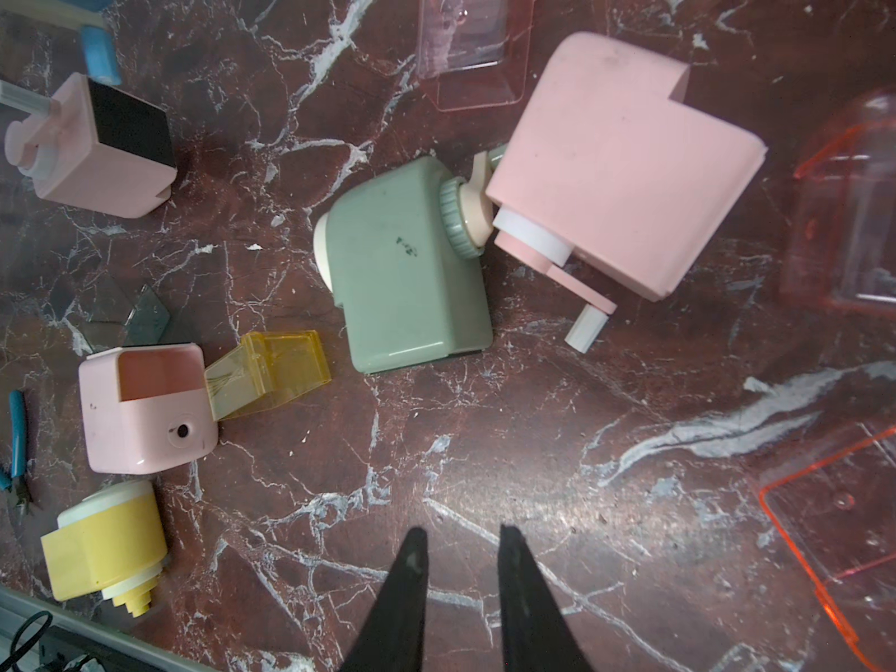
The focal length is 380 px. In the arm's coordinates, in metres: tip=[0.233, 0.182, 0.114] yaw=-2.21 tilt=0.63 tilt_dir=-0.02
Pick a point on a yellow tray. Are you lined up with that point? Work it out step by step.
Yellow tray: pixel (269, 373)
Where the gripper would land if it went straight down: (543, 446)
Gap right in the image ≈ -0.138 m
Gap up in the image ≈ 0.033 m
Image right, in the arm's axes = (cos(yaw), sin(yaw)) = (cos(-2.21), sin(-2.21)) = (-0.597, -0.803)
Image up, in the arm's axes = (-sin(yaw), cos(yaw)) = (0.803, -0.597)
Move = gap right · image right + gap up · image up = -0.138 · (-0.597, -0.803) + 0.033 · (0.803, -0.597) = (0.109, 0.091) m
Goal = tip + move = (0.233, 0.182) + (0.109, 0.091) = (0.342, 0.273) m
Distance to move = √(0.109² + 0.091²) = 0.142 m
Lined up (within 0.02 m)? 0.142 ≥ 0.02, so no
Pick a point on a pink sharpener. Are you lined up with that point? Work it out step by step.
Pink sharpener: pixel (148, 407)
Where the gripper would land if it went straight down: (543, 446)
Gap right in the image ≈ -0.242 m
Gap up in the image ≈ 0.009 m
Image right, in the arm's axes = (cos(yaw), sin(yaw)) = (cos(-2.21), sin(-2.21)) = (-0.597, -0.803)
Image up, in the arm's axes = (-sin(yaw), cos(yaw)) = (0.803, -0.597)
Move = gap right · image right + gap up · image up = -0.242 · (-0.597, -0.803) + 0.009 · (0.803, -0.597) = (0.152, 0.189) m
Goal = tip + move = (0.233, 0.182) + (0.152, 0.189) = (0.385, 0.371) m
Distance to move = √(0.152² + 0.189²) = 0.243 m
Lined up (within 0.02 m)? 0.243 ≥ 0.02, so no
